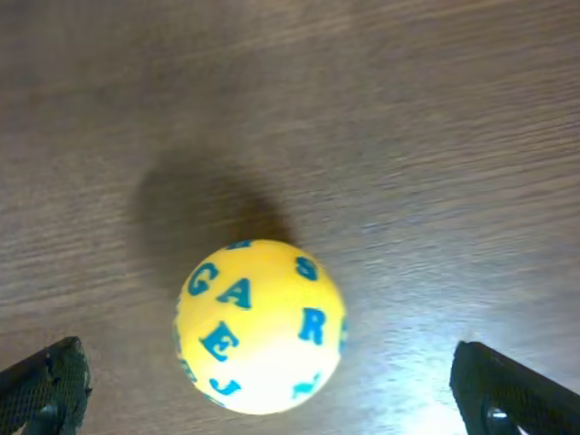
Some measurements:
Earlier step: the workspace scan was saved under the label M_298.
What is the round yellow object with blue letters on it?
It is a ball.
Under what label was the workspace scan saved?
The workspace scan was saved under the label M_298.
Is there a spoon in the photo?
No, there is no spoon in the photo.
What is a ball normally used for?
A ball is normally used for playing games, such as throwing and catching.
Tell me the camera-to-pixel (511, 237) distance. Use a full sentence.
The camera sees pixel (511, 237) at a depth of 198 mm.
